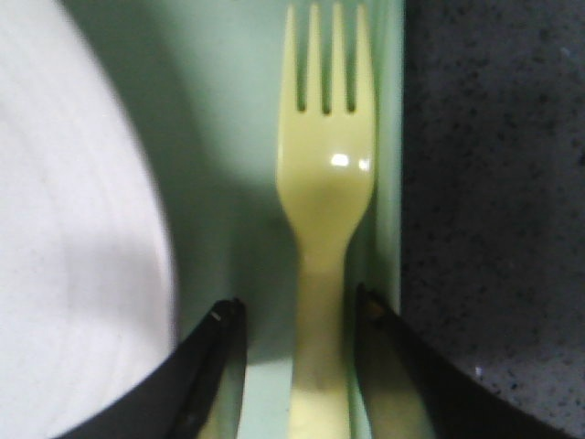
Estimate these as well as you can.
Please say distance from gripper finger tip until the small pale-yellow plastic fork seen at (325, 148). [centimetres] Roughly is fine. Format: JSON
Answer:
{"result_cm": 5}
